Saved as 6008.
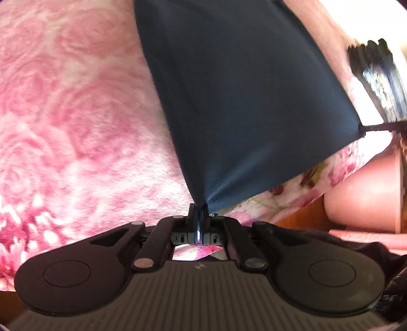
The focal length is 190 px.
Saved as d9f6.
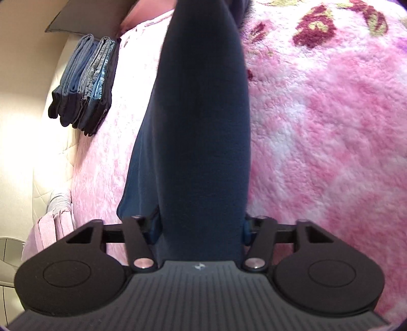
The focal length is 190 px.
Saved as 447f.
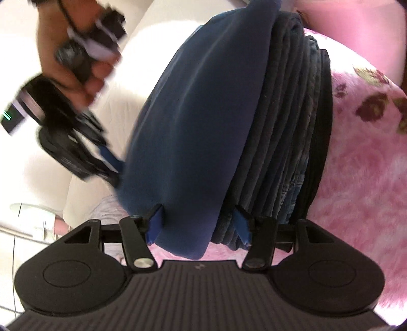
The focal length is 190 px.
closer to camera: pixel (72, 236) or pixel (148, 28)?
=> Pixel (72, 236).
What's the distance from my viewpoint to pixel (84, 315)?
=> 1.3 inches.
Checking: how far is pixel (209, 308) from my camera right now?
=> 1.7 inches.
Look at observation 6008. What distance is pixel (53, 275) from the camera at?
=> 1.8 inches.
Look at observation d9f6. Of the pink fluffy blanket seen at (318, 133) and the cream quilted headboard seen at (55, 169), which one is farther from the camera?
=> The cream quilted headboard.
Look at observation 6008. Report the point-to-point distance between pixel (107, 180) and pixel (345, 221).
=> 50.6 inches.
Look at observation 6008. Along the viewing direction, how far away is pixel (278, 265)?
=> 2.5 inches.
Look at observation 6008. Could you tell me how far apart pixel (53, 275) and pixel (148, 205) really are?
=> 6.6 inches.
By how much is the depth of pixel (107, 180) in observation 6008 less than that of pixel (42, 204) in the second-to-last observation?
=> 31.3 inches.
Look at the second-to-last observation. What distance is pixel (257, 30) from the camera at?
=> 6.3 inches.
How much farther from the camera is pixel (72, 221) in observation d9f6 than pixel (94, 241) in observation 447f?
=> 24.8 inches.
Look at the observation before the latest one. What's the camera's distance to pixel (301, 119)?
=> 4.8 inches.
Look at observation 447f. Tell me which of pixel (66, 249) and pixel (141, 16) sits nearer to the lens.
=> Pixel (66, 249).
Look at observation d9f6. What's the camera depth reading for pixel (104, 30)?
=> 26.4 inches.
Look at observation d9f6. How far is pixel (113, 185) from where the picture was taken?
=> 16.6 inches.
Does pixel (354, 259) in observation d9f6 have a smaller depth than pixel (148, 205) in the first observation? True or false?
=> True.
